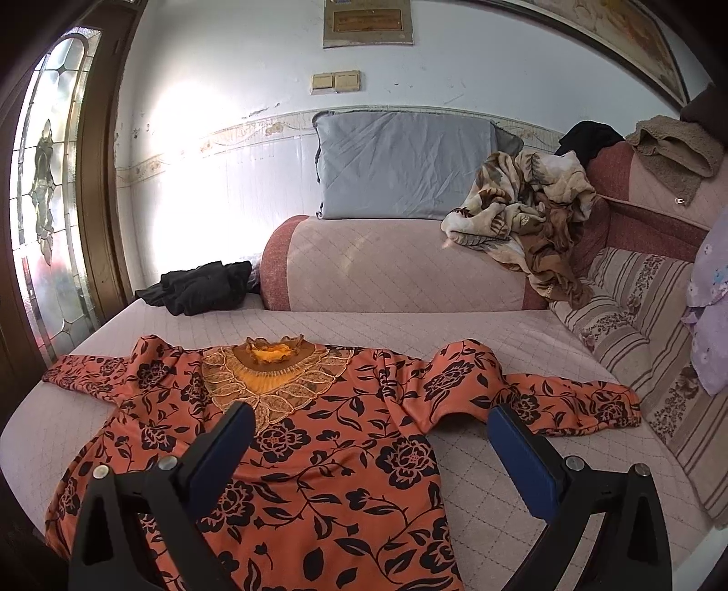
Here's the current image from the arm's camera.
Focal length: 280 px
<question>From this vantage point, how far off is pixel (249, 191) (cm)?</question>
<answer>87.1 cm</answer>
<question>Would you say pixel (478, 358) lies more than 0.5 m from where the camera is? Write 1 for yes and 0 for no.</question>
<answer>0</answer>
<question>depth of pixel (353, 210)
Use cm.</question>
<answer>75.5 cm</answer>
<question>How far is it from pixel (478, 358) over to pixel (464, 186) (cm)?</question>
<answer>58.8 cm</answer>
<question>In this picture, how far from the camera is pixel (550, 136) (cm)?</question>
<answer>71.8 cm</answer>
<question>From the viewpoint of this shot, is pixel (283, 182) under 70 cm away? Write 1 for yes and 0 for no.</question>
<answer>0</answer>
